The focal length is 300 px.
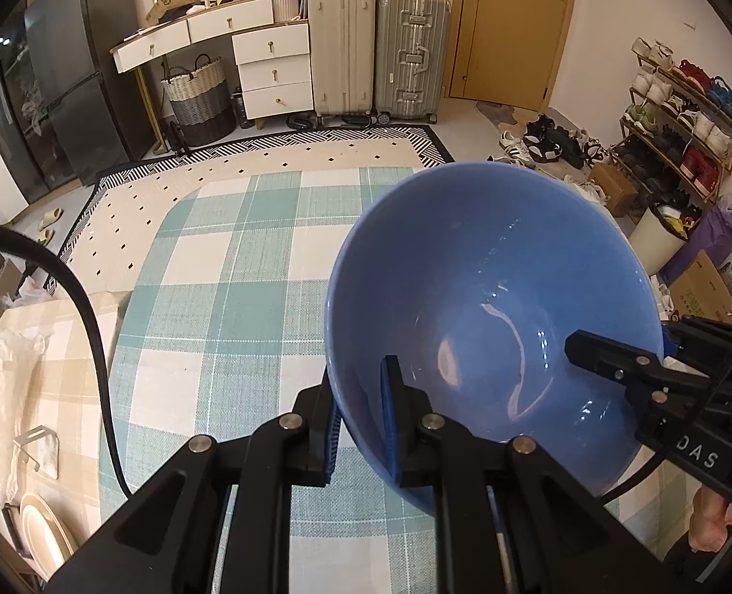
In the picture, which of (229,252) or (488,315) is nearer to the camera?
(488,315)

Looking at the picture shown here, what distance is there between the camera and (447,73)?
1742 mm

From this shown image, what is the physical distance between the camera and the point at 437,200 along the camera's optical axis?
0.487 ft

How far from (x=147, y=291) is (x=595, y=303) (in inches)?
16.47

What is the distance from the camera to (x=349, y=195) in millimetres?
369

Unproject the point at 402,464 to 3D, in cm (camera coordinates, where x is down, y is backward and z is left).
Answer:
(4.2, -6.6, -0.9)

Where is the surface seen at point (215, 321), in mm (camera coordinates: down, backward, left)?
(25, -264, 146)

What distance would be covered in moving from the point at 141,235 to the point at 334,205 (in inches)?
49.07

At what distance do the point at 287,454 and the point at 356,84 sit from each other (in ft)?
5.69

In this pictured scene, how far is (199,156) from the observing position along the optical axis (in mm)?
1394

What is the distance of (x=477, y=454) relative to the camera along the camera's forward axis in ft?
0.20

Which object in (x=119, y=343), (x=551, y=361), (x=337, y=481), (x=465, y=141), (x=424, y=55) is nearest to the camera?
(x=551, y=361)

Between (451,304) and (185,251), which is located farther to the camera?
(185,251)

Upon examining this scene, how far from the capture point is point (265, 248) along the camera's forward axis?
1.031 ft

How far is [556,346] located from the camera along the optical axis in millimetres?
160

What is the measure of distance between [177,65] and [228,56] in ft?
1.19

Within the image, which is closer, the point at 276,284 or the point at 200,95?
the point at 276,284

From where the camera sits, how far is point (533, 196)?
0.14 metres

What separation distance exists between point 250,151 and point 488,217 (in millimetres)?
1600

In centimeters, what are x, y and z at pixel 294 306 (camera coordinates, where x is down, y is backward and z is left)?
(0.9, -27.6, 6.7)

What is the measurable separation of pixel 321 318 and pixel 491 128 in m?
1.98

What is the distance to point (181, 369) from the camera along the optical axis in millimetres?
235

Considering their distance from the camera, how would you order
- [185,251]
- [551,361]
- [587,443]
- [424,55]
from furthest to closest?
[424,55]
[185,251]
[551,361]
[587,443]
